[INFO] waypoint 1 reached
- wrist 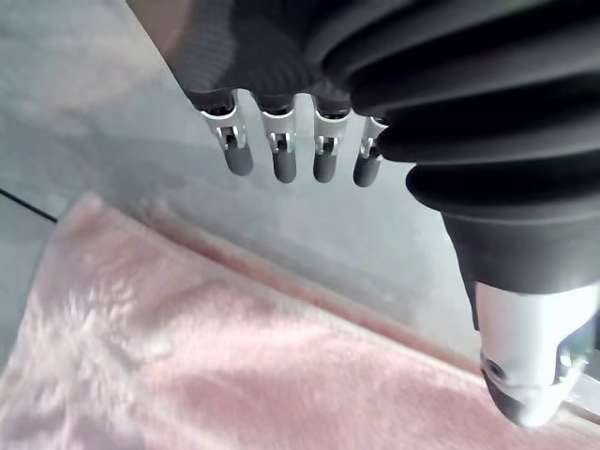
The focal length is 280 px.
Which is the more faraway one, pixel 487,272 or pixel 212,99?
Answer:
Probably pixel 212,99.
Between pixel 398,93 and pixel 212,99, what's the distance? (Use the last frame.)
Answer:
roughly 0.065 m
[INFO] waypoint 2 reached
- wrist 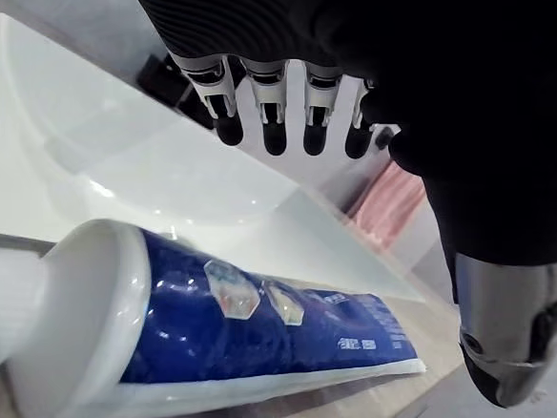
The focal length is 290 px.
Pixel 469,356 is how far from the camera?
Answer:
It's 0.085 m away.
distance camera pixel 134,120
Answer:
About 0.343 m from the camera.
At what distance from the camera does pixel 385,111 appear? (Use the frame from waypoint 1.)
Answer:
0.060 m or so.
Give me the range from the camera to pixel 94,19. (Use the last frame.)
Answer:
The depth is 0.367 m.
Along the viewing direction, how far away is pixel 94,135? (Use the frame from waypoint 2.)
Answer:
Pixel 94,135 sits about 0.322 m away.
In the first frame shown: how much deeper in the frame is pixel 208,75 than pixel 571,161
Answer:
Pixel 208,75 is 0.032 m farther back.
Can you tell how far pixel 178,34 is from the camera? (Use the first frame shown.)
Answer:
Close to 0.065 m.
